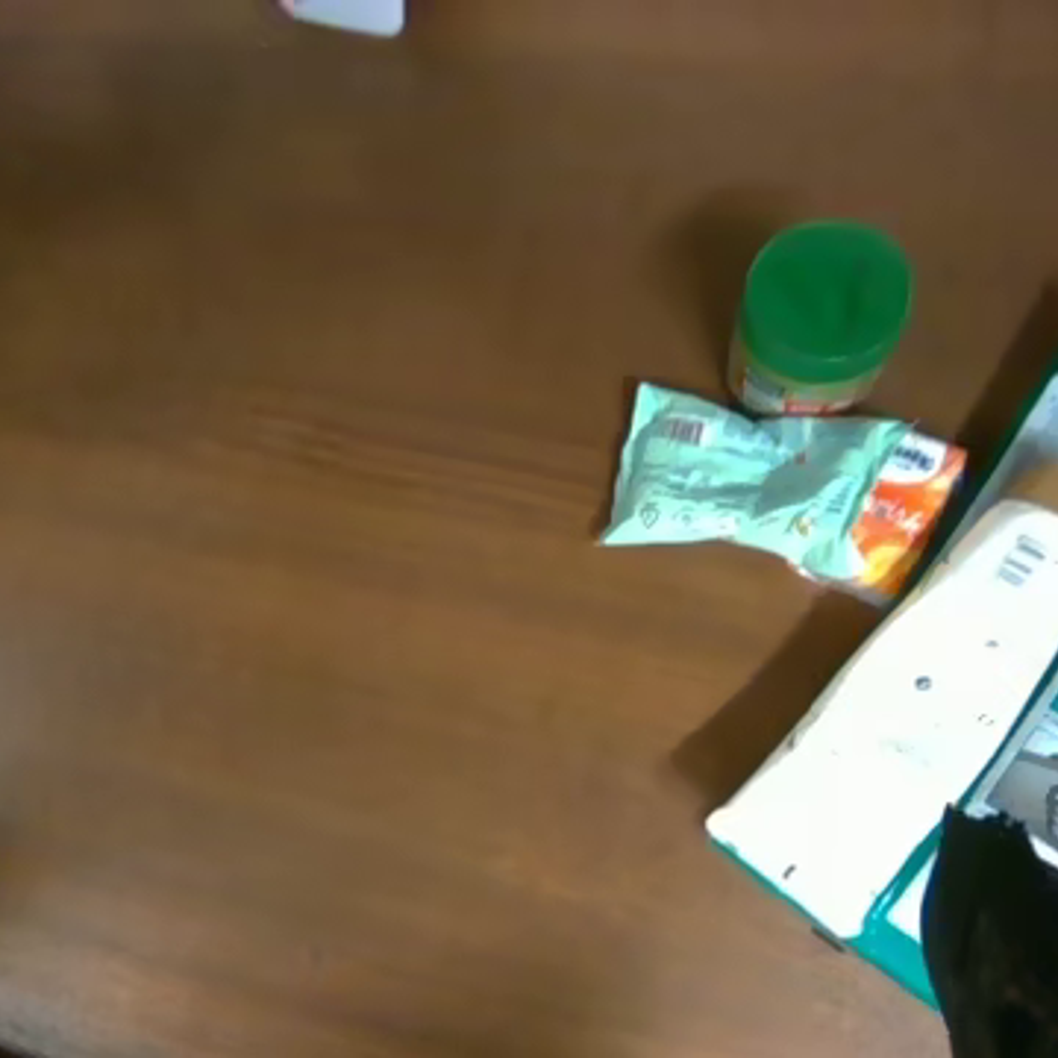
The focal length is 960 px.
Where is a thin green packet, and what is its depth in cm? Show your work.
Location: (759, 483)
Edges: (621, 462), (862, 501)
Span in the image = sqrt((862 - 621)^2 + (501 - 462)^2) = 244 px
Real span ≈ 10.9 cm
Depth = focal length * real span / span in the image = 960 * 10.9 / 244 = 42.9 cm
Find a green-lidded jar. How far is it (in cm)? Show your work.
Location: (830, 274)
Edges: (797, 413), (848, 220)
Span in the image = sqrt((848 - 797)^2 + (413 - 220)^2) = 200 px
Real span ≈ 8.3 cm
Depth = focal length * real span / span in the image = 960 * 8.3 / 200 = 39.8 cm
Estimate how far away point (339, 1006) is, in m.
0.434
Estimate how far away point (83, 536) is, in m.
0.528
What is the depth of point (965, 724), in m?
0.381
